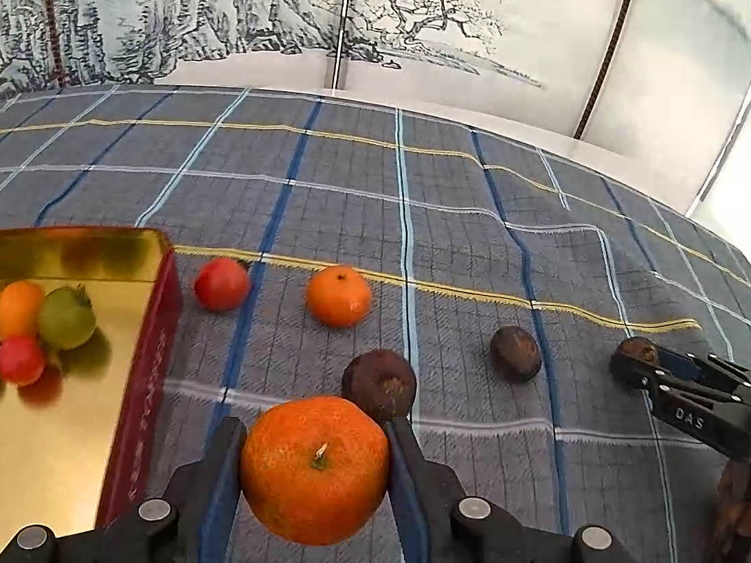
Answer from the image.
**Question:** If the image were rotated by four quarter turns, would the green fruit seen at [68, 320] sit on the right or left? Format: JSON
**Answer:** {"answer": "left"}

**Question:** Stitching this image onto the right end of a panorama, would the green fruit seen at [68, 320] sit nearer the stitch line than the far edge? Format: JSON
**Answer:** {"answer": "yes"}

